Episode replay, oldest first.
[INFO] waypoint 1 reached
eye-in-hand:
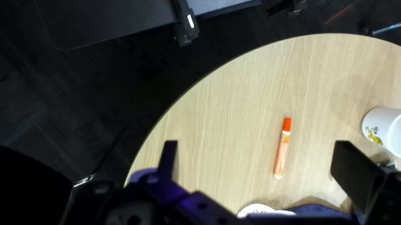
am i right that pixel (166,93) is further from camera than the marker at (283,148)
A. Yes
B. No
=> A
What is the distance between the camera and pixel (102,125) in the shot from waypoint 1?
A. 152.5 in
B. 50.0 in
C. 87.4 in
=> B
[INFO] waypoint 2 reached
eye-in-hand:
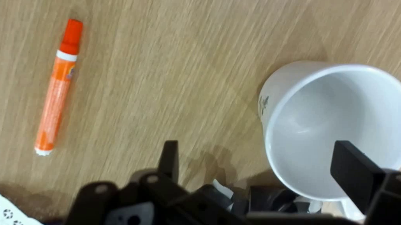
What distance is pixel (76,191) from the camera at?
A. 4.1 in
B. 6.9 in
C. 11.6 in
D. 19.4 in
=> C
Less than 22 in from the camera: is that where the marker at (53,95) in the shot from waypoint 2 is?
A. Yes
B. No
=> A
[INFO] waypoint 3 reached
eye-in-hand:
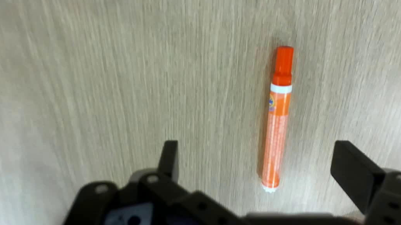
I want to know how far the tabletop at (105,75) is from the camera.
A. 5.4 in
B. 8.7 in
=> B
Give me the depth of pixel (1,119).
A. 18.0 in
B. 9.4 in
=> B
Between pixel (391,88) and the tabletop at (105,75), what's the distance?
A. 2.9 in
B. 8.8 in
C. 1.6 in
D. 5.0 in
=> B
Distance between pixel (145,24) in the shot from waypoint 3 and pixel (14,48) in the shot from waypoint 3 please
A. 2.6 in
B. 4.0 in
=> B
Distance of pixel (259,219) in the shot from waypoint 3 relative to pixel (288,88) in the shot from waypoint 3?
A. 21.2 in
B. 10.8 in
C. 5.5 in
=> C
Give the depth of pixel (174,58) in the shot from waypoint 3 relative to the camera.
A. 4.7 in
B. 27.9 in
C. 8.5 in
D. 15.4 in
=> C
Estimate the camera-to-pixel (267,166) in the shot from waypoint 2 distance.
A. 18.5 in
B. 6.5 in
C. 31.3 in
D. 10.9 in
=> D
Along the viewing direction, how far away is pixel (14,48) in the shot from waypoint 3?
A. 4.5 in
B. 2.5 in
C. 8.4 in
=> C
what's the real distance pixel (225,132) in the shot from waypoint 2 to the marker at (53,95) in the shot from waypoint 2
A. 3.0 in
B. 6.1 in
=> B
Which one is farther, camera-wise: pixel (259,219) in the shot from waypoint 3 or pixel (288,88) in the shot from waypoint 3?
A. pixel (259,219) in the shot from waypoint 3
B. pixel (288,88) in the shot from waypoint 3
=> B
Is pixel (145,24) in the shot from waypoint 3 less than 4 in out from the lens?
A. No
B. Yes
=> A
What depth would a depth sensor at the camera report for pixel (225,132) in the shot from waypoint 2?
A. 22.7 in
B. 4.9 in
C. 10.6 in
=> C
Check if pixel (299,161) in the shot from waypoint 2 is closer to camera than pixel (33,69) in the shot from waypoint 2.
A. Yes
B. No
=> A
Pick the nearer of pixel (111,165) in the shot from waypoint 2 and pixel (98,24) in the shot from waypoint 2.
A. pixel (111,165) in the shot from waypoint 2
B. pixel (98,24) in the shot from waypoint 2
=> B
